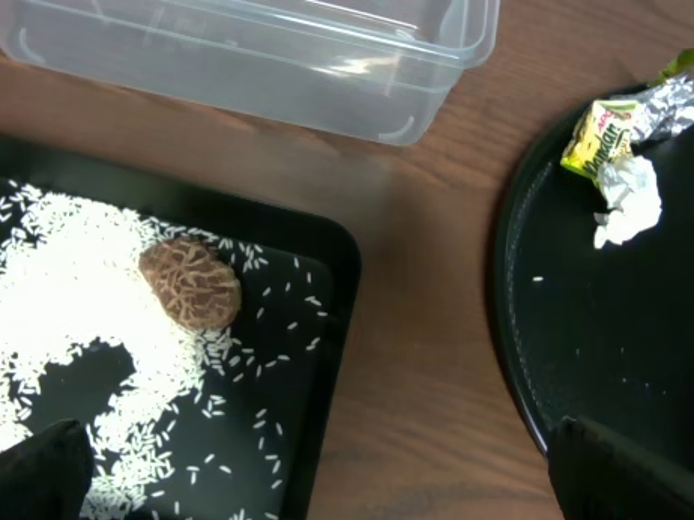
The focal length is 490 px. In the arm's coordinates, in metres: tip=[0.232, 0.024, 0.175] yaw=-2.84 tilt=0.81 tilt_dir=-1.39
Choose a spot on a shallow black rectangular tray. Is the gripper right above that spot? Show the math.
Shallow black rectangular tray: pixel (341, 262)
Going straight down, the gripper lands at: (275, 446)
Gap right in the image ≈ 0.035 m
Gap up in the image ≈ 0.106 m
Image right, in the arm's axes = (cos(yaw), sin(yaw)) = (cos(-2.84), sin(-2.84)) = (-0.955, -0.297)
Image up, in the arm's axes = (-sin(yaw), cos(yaw)) = (0.297, -0.955)
Move = gap right × image right + gap up × image up = 0.035 × (-0.955, -0.297) + 0.106 × (0.297, -0.955) = (-0.002, -0.112) m
Goal = tip + move = (0.232, 0.024) + (-0.002, -0.112) = (0.230, -0.088) m
Distance to move = √((-0.002)² + (-0.112)²) = 0.112 m
Lined up (within 0.02 m)? 0.112 ≥ 0.02, so no
